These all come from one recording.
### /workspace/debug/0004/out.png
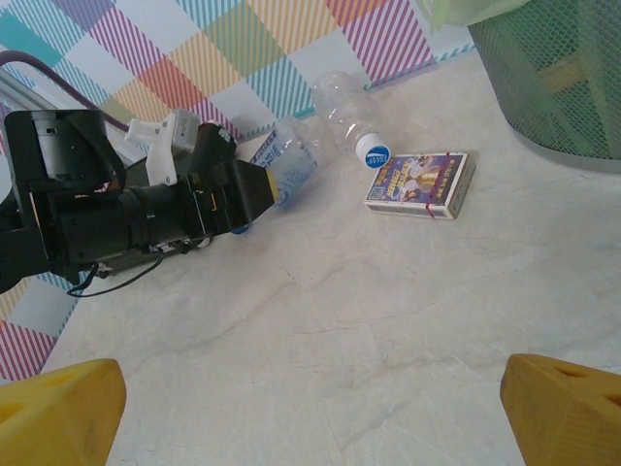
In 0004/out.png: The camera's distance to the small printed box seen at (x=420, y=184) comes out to 343 mm.
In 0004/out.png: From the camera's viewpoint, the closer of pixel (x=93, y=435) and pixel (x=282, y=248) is pixel (x=93, y=435).
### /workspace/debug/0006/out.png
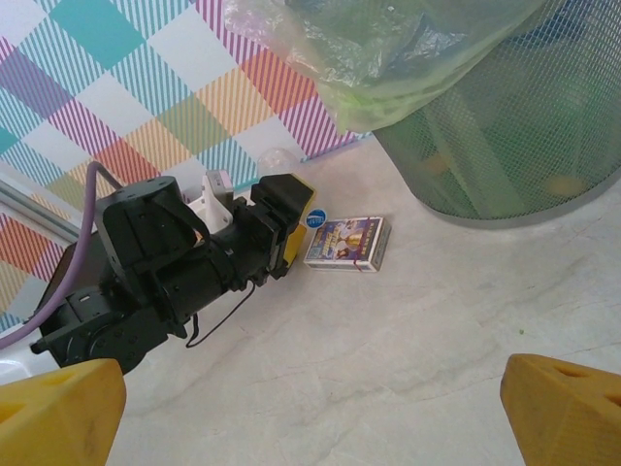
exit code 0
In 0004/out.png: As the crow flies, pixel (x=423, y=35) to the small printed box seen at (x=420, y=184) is 226 mm.
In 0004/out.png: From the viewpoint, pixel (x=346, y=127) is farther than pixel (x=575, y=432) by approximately 325 mm.
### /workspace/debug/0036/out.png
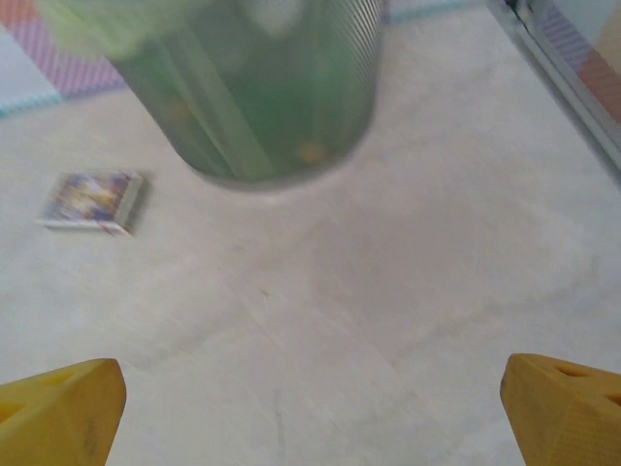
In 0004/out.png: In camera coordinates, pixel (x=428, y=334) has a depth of 288 mm.
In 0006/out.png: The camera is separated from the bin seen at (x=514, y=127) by 254 mm.
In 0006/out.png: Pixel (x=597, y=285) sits 281 mm from the camera.
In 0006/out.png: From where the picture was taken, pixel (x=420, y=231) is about 398 mm away.
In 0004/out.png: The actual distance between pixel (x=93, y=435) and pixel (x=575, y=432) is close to 96 mm.
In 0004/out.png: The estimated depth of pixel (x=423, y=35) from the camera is 453 mm.
